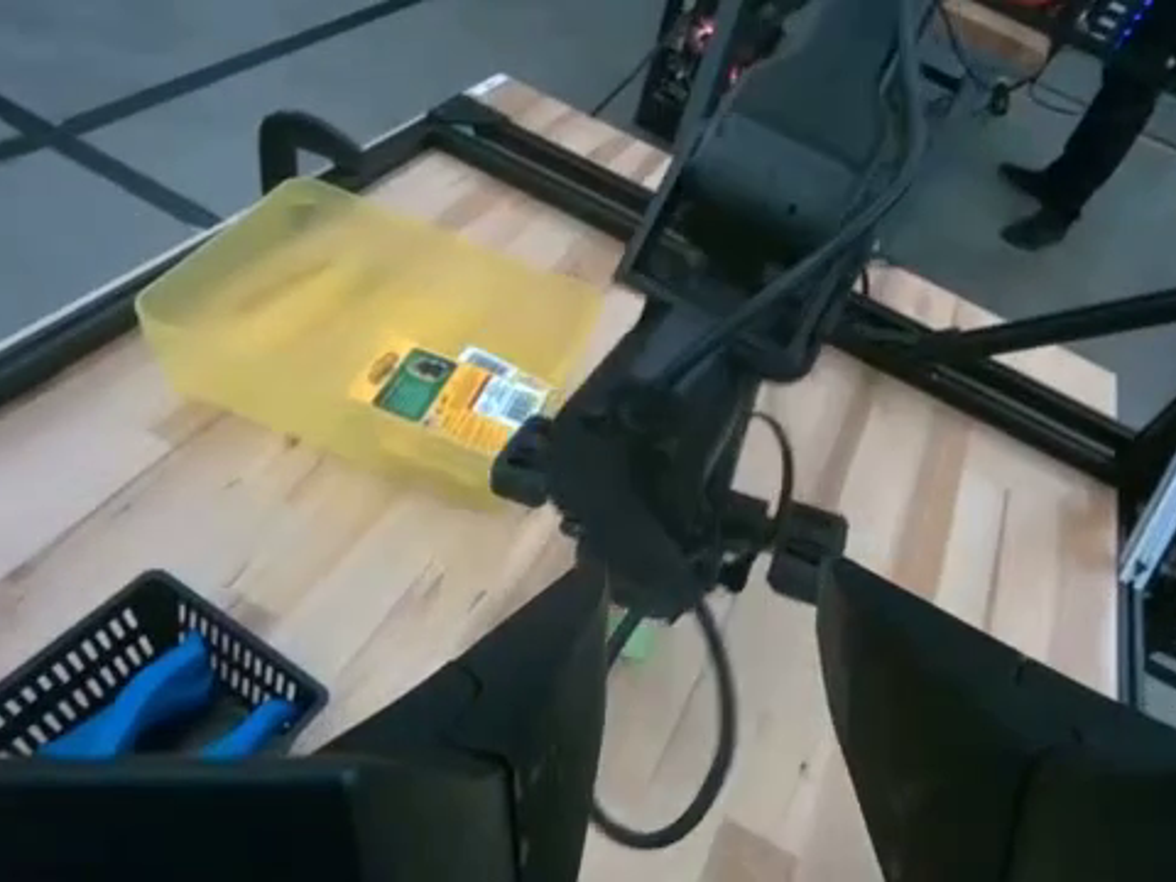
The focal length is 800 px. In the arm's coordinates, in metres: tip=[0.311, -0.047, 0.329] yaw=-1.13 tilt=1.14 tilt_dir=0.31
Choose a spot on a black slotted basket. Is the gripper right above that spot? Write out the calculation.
Black slotted basket: pixel (52, 694)
Going straight down, the gripper lands: below the picture
Offset right in the picture ≈ -0.202 m
Offset up in the picture ≈ 0.105 m
Picture right, in the arm's axes = (cos(yaw), sin(yaw)) = (cos(-1.13), sin(-1.13)) = (0.427, -0.904)
Picture up, in the arm's axes = (-sin(yaw), cos(yaw)) = (0.904, 0.427)
Move = offset right × picture right + offset up × picture up = -0.202 × (0.427, -0.904) + 0.105 × (0.904, 0.427) = (0.009, 0.227) m
New position = tip + move = (0.311, -0.047) + (0.009, 0.227) = (0.320, 0.180) m
Length of the move = √(0.009² + 0.227²) = 0.227 m
Lined up (within 0.02 m)? 0.227 ≥ 0.02, so no
